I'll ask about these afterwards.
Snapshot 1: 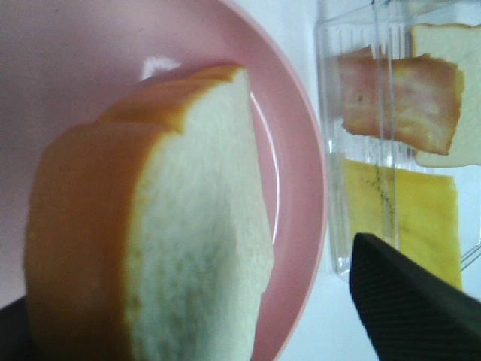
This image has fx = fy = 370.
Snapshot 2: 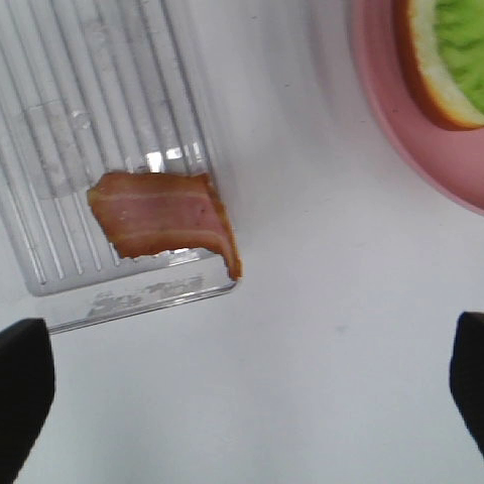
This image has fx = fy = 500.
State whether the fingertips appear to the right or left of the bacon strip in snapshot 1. Left.
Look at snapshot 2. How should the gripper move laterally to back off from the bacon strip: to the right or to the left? Right.
